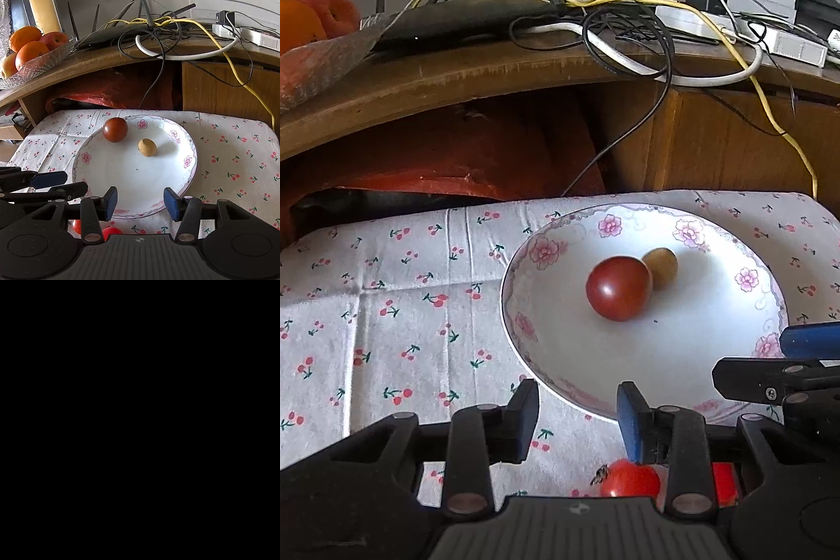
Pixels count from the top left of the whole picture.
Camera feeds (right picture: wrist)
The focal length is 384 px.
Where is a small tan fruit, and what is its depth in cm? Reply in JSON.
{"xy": [661, 269], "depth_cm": 26.3}
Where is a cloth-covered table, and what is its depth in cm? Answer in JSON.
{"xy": [334, 334], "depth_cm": 23.5}
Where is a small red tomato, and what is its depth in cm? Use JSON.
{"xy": [630, 478], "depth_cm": 16.6}
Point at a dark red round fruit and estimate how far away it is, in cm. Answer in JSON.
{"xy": [619, 289], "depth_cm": 22.8}
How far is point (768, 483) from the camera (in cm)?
6.0
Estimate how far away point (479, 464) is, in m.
0.072
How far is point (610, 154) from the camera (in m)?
0.459
